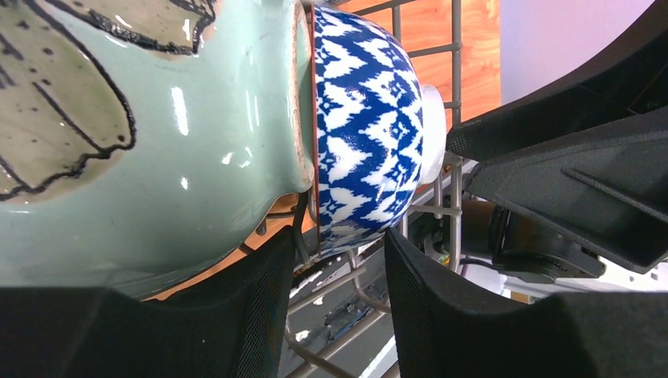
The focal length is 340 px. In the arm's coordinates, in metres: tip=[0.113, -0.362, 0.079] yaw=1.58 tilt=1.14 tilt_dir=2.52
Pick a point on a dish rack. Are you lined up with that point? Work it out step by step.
Dish rack: pixel (316, 360)
Spot straight below the gripper: (338, 234)
Offset right in the image ~ -0.002 m
Offset up in the image ~ -0.061 m
Image right, in the arm's axes = (cos(yaw), sin(yaw)) = (cos(1.58), sin(1.58)) = (-0.009, 1.000)
Image up, in the arm's axes = (-sin(yaw), cos(yaw)) = (-1.000, -0.009)
Move = offset right * image right + offset up * image up = -0.002 * (-0.009, 1.000) + (-0.061) * (-1.000, -0.009) = (0.061, -0.001) m
New position = tip + move = (0.113, -0.362) + (0.061, -0.001) = (0.174, -0.363) m
Length of the move = sqrt(0.061**2 + (-0.001)**2) = 0.061 m
Lined up (within 0.02 m)? 0.061 >= 0.02, so no
